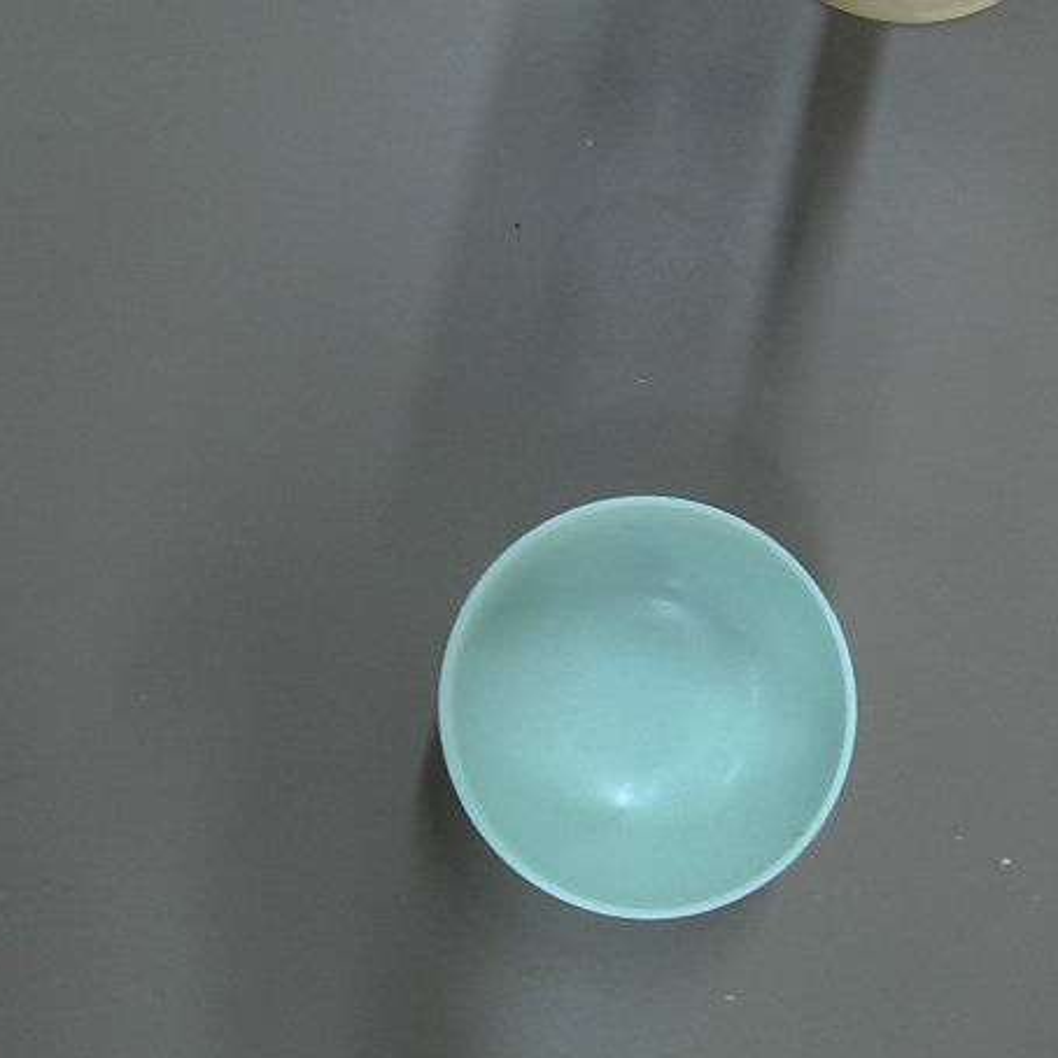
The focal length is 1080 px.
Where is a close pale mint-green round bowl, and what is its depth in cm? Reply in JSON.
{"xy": [651, 681], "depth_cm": 40.1}
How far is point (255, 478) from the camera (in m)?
0.404
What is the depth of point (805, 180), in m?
0.426
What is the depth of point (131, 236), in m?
0.410
